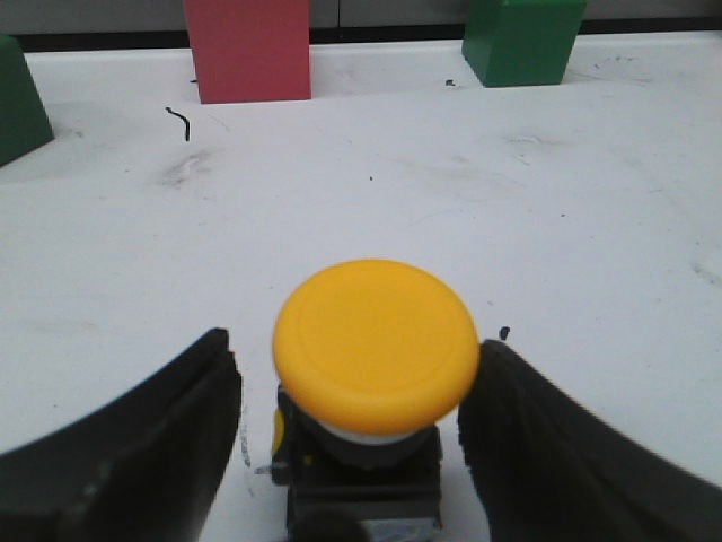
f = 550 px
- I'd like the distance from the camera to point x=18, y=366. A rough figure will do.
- 176 millimeters
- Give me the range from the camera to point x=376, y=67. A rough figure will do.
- 341 millimeters
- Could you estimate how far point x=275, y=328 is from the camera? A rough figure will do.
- 100 millimeters
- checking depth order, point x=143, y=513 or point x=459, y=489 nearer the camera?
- Point x=143, y=513
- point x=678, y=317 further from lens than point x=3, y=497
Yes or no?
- Yes
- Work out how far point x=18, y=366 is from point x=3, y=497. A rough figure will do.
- 135 millimeters
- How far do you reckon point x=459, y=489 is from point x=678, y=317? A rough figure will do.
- 111 millimeters
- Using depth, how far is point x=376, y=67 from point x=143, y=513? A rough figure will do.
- 304 millimeters
